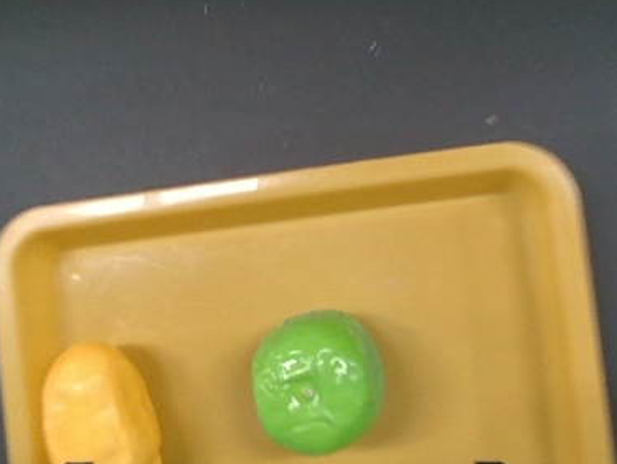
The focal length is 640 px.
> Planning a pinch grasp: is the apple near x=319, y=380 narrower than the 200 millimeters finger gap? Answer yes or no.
Yes
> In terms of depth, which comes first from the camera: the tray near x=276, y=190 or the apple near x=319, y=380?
Should be the apple.
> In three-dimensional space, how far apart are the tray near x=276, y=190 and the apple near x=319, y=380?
About 4.4 inches.
